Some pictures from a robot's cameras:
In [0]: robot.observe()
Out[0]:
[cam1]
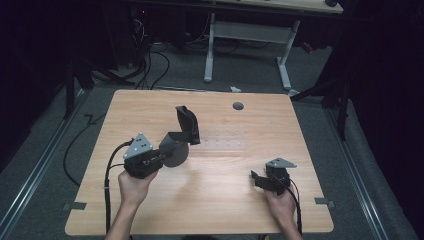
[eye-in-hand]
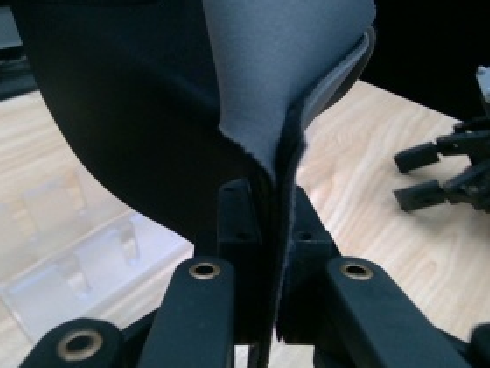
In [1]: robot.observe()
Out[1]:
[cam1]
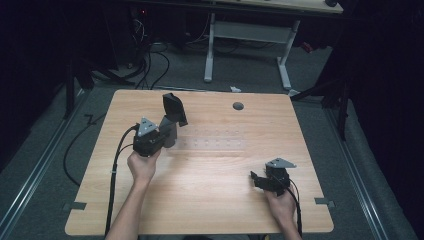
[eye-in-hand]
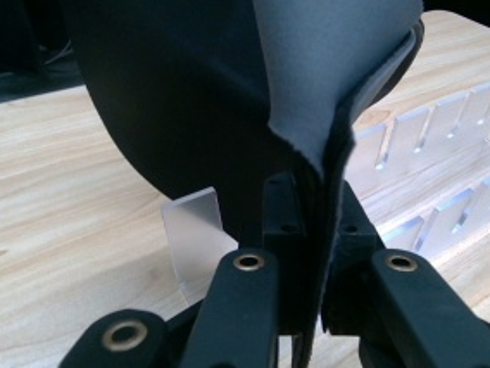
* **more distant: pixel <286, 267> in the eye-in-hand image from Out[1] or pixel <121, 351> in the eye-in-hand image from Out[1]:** Pixel <286, 267> in the eye-in-hand image from Out[1]
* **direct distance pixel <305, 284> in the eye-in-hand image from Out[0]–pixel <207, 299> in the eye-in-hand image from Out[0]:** 2.6 centimetres
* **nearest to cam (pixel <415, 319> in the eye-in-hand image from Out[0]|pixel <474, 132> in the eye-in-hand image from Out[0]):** Pixel <415, 319> in the eye-in-hand image from Out[0]
